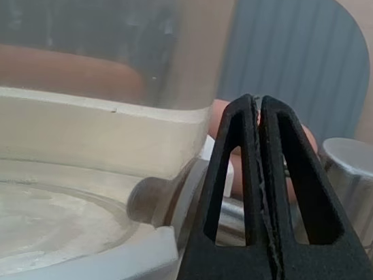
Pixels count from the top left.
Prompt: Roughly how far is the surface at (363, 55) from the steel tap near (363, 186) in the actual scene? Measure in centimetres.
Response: My estimate is 89.9cm.

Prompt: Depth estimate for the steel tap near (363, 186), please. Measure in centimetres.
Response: 12.3cm, roughly.

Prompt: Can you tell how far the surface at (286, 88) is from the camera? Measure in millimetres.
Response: About 1001mm from the camera.

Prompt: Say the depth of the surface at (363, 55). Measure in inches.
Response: I'd estimate 36.8in.

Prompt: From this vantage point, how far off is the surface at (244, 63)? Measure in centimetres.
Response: Roughly 101.2cm.

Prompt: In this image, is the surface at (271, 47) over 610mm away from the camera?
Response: Yes.

